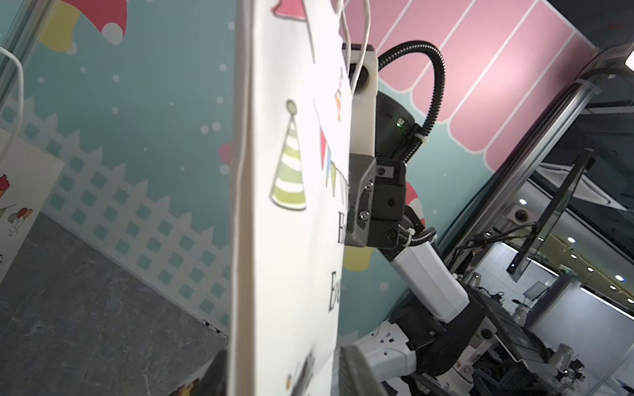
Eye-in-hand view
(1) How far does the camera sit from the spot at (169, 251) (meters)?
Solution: 0.744 m
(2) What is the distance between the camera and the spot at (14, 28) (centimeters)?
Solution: 59.4 cm
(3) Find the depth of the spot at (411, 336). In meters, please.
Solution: 0.517 m
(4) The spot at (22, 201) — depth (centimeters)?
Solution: 30.2 cm
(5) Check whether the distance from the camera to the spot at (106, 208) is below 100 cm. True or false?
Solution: True
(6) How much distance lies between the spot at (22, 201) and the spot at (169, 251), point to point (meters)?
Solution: 0.459 m
